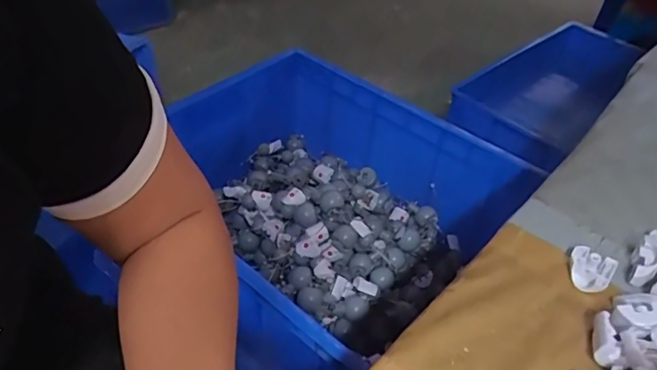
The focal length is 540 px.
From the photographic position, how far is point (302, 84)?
3.816 feet

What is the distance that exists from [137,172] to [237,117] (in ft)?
2.97

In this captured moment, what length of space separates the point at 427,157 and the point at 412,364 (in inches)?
23.46

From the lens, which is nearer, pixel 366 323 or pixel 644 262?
pixel 644 262

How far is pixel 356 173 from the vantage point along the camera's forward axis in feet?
3.22

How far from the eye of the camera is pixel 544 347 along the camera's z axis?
38.7cm

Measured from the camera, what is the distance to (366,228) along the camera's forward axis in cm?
82.4

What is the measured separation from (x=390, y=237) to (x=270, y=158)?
355 mm

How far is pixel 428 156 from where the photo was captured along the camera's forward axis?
91.9 centimetres

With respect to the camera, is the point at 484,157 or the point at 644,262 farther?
the point at 484,157

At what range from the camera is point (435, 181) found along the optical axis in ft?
3.12

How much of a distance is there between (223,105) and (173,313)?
954 mm

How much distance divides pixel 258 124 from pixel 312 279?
0.48 meters

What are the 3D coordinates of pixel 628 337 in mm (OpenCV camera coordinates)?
(208, 106, 374)

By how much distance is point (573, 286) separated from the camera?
42.9 cm

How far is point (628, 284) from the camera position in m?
0.43

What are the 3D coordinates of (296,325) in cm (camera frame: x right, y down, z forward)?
(-3.3, 14.7, 56.1)

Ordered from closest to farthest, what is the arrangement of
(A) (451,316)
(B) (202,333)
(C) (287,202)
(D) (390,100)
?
(B) (202,333)
(A) (451,316)
(C) (287,202)
(D) (390,100)

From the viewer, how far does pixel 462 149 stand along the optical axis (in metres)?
0.87

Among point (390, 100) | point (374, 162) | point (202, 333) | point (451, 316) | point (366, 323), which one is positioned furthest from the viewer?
point (374, 162)

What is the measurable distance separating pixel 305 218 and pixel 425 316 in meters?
0.45

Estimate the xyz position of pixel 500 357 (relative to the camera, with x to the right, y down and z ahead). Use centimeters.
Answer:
(12.0, 12.0, 37.5)

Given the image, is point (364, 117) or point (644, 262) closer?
point (644, 262)
